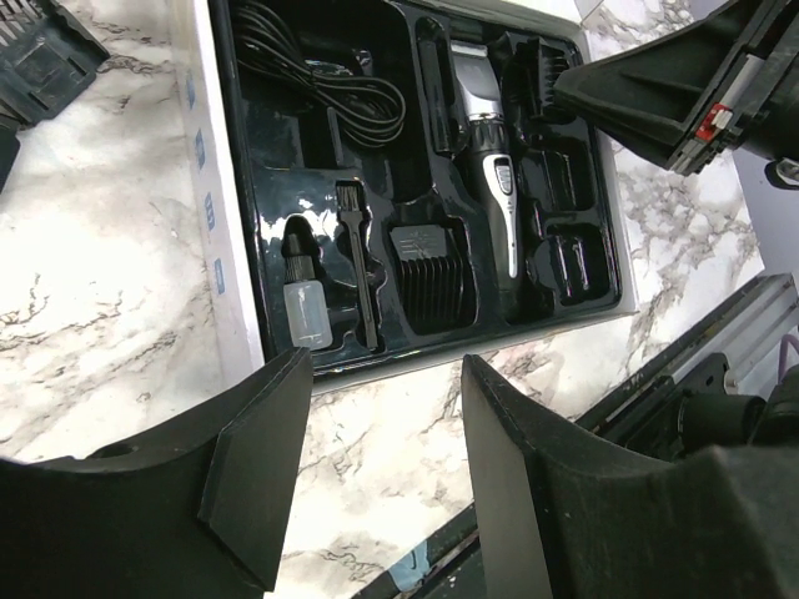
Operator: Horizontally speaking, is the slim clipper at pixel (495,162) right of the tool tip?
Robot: yes
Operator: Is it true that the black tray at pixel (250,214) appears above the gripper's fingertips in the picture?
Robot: yes
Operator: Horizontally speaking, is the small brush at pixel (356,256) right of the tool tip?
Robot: no
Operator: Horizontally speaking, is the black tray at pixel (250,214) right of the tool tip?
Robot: no
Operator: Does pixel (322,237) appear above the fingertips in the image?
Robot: yes
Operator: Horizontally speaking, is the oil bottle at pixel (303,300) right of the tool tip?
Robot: no
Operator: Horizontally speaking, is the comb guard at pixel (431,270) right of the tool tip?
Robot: yes
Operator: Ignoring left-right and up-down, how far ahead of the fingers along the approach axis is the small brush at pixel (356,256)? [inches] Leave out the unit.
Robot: 3.5
